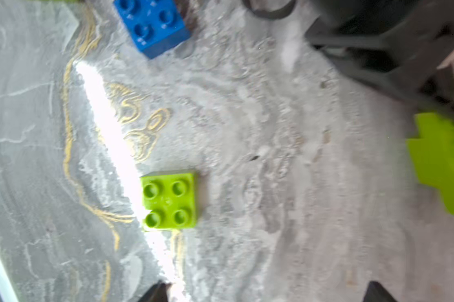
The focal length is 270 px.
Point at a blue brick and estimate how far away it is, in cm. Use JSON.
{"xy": [145, 7], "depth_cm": 16.4}
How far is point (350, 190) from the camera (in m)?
0.196
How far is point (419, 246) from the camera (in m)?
0.201
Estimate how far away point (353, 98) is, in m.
0.194
